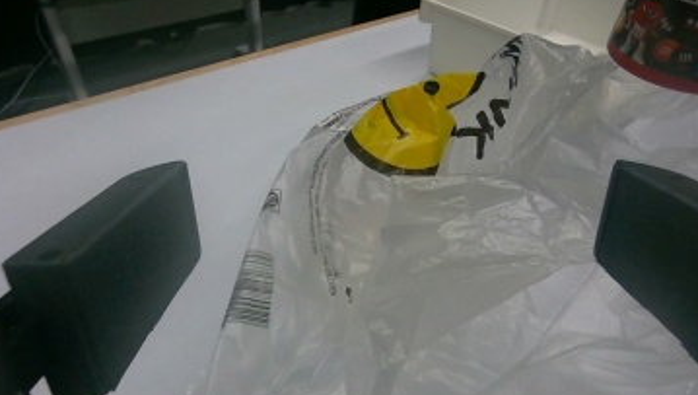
Tell me the distance between the camera and pixel column 37, row 74. I need it in cm.
161.5 cm
Compared with the bin at column 500, row 2, is pixel column 154, row 185 farther from the camera?
no
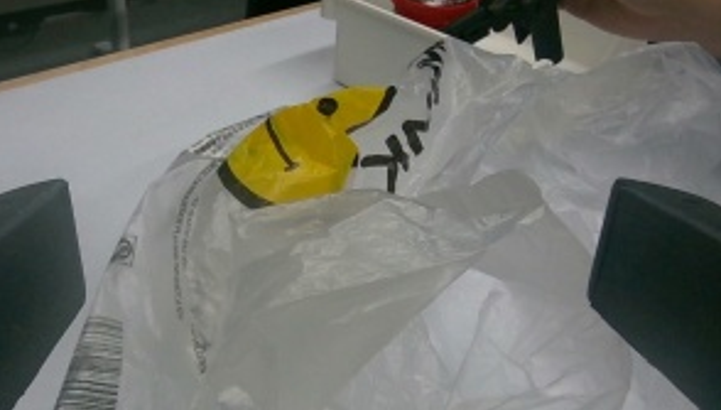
Tell me the distance between the camera and pixel column 695, row 391. I need it in cm.
7.8 cm
Compared with pixel column 472, row 77, is pixel column 207, row 295 farther from the camera?
no
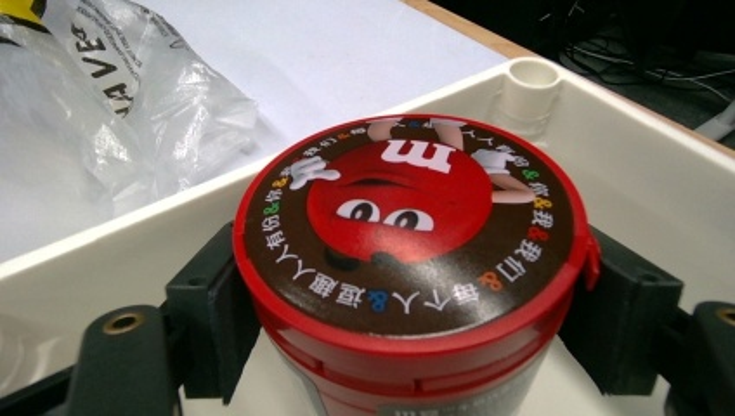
Tell me the distance between the camera and the candy tub at column 408, row 215. I need it in cm.
6.0 cm
Compared with pixel column 415, row 392, is pixel column 522, row 33 farther from the camera?
yes
